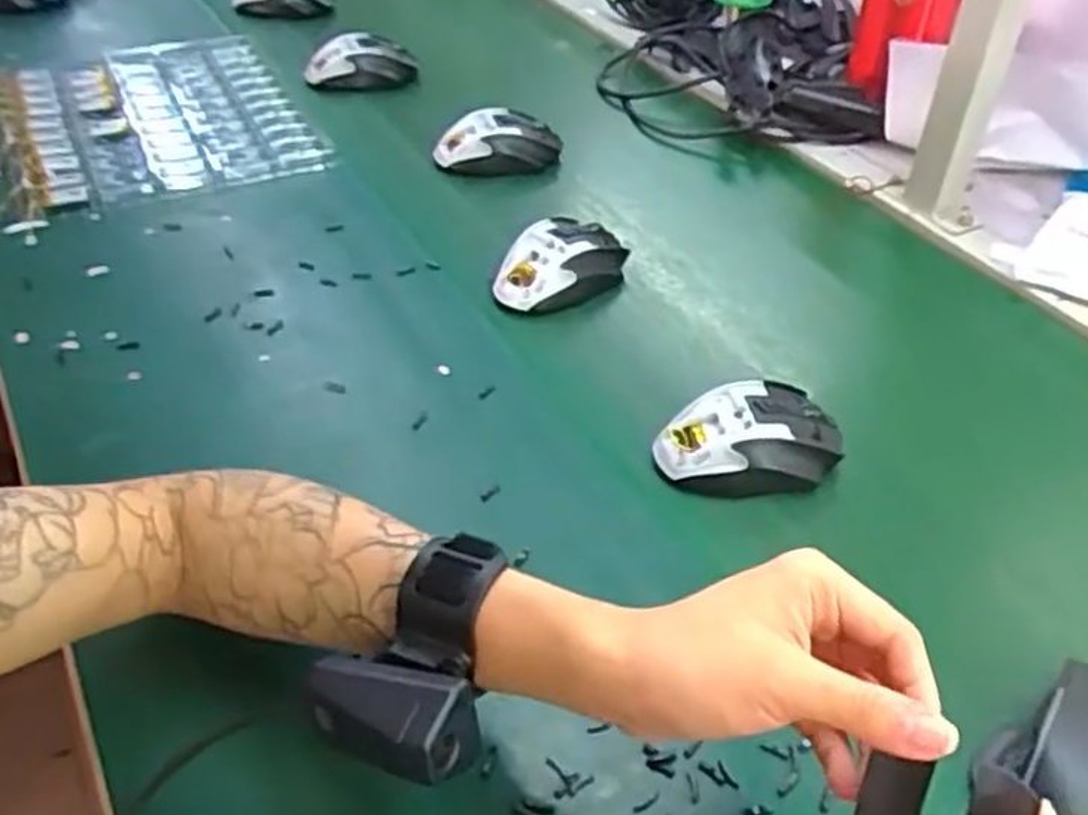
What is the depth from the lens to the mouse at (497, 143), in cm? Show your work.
Opposite edges: (435, 145), (563, 145)
Actual span parallel to the image plane ≈ 11.8 cm
Span in the image = 563 - 435 = 128 px
Focal length ≈ 940 px
Distance = focal length · actual span / span in the image = 940 · 11.8 / 128 = 86.7 cm
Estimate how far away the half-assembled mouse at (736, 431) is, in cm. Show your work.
Opposite edges: (651, 449), (841, 434)
Actual span parallel to the image plane ≈ 11.8 cm
Span in the image = √((841 - 651)² + (449 - 434)²) = 191 px
Distance = focal length · actual span / span in the image = 940 · 11.8 / 191 = 58.1 cm
